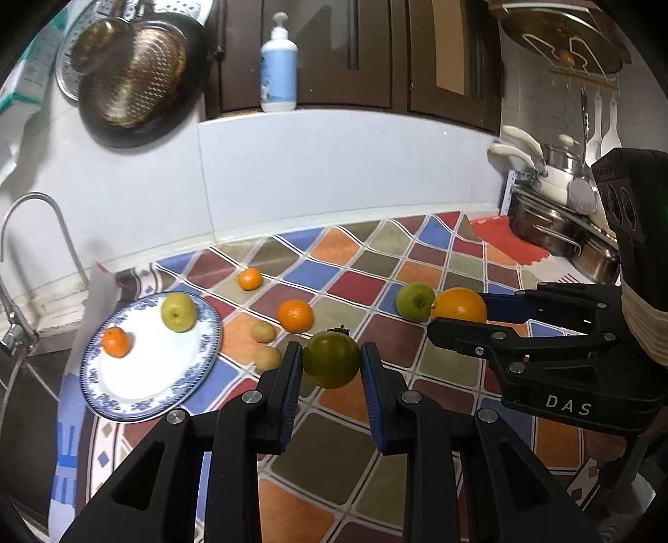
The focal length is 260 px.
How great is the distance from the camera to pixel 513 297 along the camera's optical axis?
138 millimetres

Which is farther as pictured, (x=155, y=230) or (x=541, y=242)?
(x=541, y=242)

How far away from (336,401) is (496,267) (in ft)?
1.287

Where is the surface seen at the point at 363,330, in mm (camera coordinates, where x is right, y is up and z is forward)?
(39, -55, 298)

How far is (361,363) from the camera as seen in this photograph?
108 millimetres

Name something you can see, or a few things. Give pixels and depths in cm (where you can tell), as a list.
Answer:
- pan [134, 79]
- blue-rimmed white plate [138, 376]: 22.2 cm
- yellow-green apple [178, 311]: 26.7 cm
- soap bottle [279, 63]
- dark green tomato [331, 359]: 10.8 cm

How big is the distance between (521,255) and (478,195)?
0.647 ft

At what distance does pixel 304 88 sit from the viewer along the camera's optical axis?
36.9 cm

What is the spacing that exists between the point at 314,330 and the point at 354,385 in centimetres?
8.7

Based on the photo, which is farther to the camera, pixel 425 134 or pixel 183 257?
pixel 425 134

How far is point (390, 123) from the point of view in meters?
0.393

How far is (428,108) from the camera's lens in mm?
456

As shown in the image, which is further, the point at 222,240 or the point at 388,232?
the point at 388,232

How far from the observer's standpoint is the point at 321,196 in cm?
43.2

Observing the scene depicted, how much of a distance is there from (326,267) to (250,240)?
5.23 inches

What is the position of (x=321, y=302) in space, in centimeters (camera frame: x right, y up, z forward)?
(-1.3, -2.5, 34.3)

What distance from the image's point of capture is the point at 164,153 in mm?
294

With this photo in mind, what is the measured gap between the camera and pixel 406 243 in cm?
48.0
